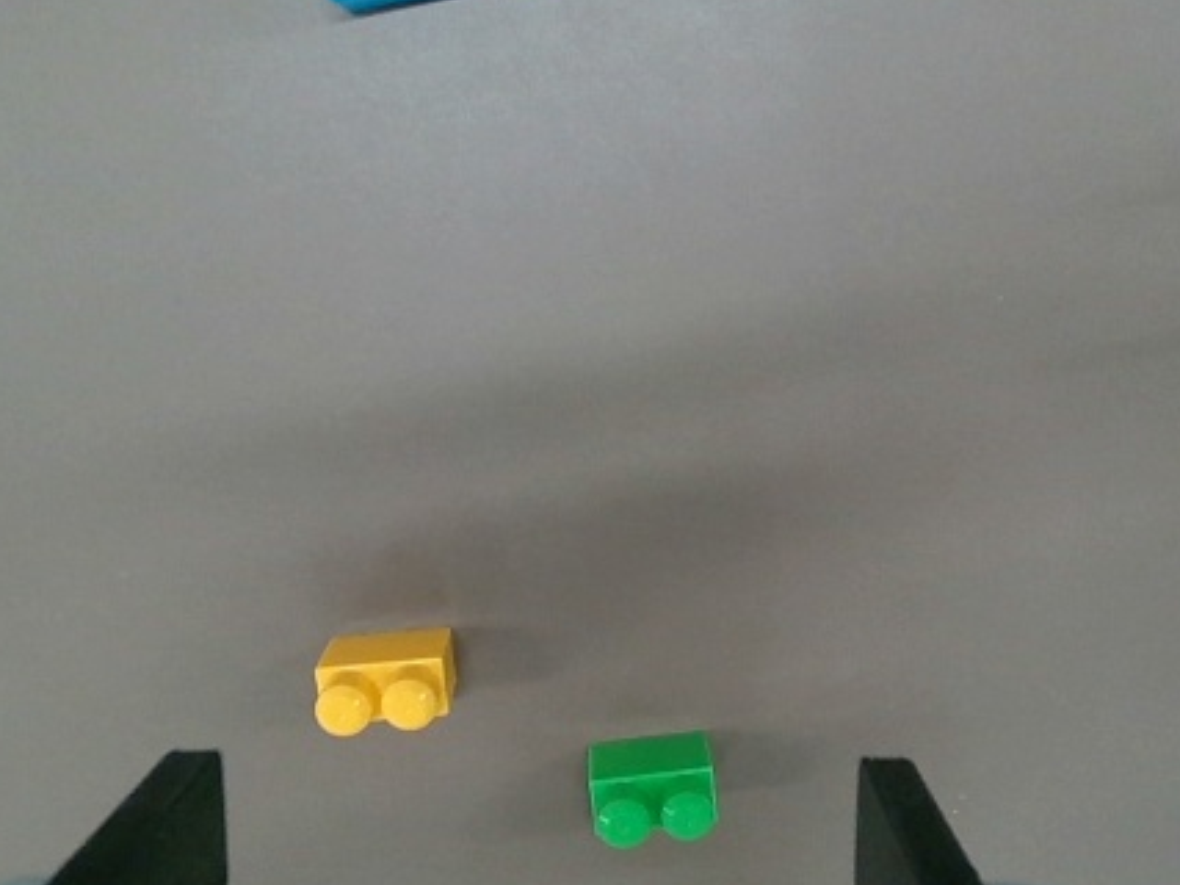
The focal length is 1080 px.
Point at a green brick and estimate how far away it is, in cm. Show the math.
Pixel: (650, 784)
Edges: (589, 797), (713, 783)
Apparent size = √((713 - 589)² + (797 - 783)²) = 125 px
Actual size ≈ 6.3 cm
Distance from the camera = focal length × actual size / apparent size = 1080 × 6.3 / 125 = 54.4 cm
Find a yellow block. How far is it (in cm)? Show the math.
Pixel: (374, 678)
Edges: (319, 687), (454, 676)
Apparent size = √((454 - 319)² + (687 - 676)²) = 135 px
Actual size ≈ 6.5 cm
Distance from the camera = focal length × actual size / apparent size = 1080 × 6.5 / 135 = 52.0 cm
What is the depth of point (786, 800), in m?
0.587
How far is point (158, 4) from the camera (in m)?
0.495
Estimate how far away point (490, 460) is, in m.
0.542
